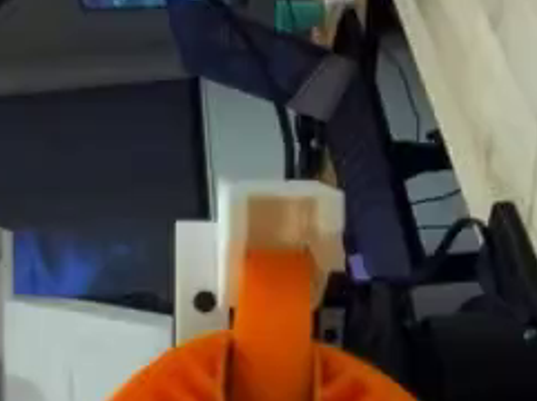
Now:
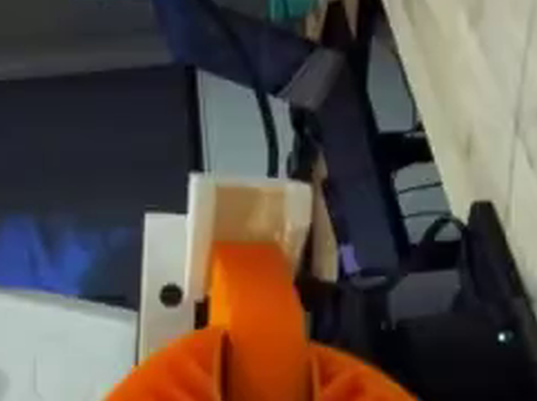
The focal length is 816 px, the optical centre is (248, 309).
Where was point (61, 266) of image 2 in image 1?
[62, 280]
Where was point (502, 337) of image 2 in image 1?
[527, 335]
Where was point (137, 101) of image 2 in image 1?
[141, 116]
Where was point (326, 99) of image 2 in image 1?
[337, 106]
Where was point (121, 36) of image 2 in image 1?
[126, 52]
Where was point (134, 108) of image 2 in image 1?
[139, 123]
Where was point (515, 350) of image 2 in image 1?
out of view
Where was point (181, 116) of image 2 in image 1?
[186, 132]
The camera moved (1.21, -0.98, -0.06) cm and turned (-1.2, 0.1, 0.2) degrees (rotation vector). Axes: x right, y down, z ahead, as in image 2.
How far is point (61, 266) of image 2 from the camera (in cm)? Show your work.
In image 1: (62, 280)
Lens distortion: small
Without the rotation = (62, 280) rotated by (1.2, -0.1, -0.2) degrees = (60, 264)
Parallax in y = 264 - 266 = -2 px, too small to triangulate
Depth: about 325.5 cm
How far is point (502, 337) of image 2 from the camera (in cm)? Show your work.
In image 1: (527, 335)
Lens distortion: small
Without the rotation = (527, 335) rotated by (1.2, -0.1, -0.2) degrees = (525, 317)
Parallax in x = 525 - 502 = 23 px
Pixels from centre = 525 - 248 = 277 px
Depth = (focal length * move right - pixels from centre * move ahead) / parallax = (816 * 1.21 - 277 * (-0.06)) / 23 = (987.36 - (-16.62)) / 23 = 1003.98 / 23 = 43.7 cm
